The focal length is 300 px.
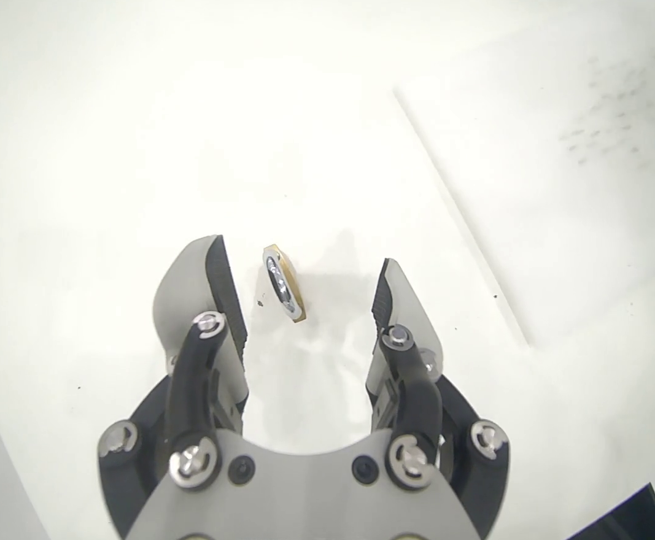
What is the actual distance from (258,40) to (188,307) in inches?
8.22

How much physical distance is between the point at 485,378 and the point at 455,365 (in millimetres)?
23

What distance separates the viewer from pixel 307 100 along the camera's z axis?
7.88 inches

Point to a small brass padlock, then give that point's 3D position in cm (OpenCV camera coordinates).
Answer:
[283, 293], at (-2.5, 1.3, 16.7)

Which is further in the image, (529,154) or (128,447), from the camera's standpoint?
(529,154)

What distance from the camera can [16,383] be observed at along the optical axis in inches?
7.24

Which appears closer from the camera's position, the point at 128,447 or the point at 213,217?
the point at 128,447

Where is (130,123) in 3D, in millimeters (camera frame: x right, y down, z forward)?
(-140, -105, 194)

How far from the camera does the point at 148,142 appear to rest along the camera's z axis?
0.19 m

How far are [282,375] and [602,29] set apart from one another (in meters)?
0.36

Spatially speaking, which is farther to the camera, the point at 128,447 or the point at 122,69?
the point at 122,69

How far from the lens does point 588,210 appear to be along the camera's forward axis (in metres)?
0.20

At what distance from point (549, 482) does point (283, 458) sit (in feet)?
0.78

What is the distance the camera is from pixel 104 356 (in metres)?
0.19

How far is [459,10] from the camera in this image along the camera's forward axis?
207 mm

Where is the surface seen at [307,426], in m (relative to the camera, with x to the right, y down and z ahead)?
(-0.013, 0.104, 0.193)

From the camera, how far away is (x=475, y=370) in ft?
0.65

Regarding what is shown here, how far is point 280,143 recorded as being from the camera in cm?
19.8
